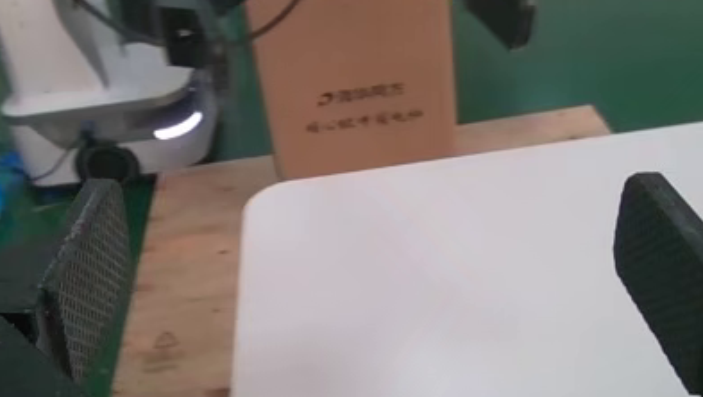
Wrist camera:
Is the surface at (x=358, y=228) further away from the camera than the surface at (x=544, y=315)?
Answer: yes
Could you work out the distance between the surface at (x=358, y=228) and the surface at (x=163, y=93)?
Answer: 1.36 m
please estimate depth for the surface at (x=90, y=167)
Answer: 2.11 m
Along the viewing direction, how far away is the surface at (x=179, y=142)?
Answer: 2.14 m
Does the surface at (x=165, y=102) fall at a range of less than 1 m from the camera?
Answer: no
